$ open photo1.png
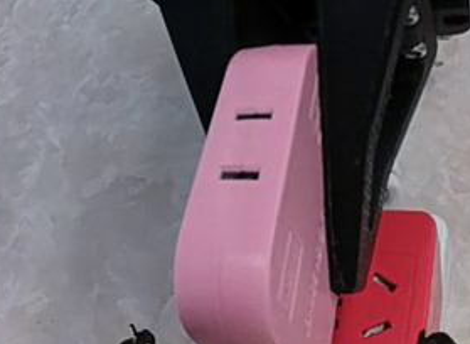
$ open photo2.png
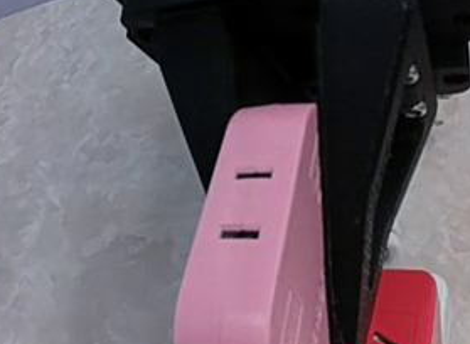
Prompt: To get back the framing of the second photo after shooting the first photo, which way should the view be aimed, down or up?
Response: Up

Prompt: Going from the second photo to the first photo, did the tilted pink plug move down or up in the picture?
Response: Up

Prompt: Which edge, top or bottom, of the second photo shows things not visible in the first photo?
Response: Top

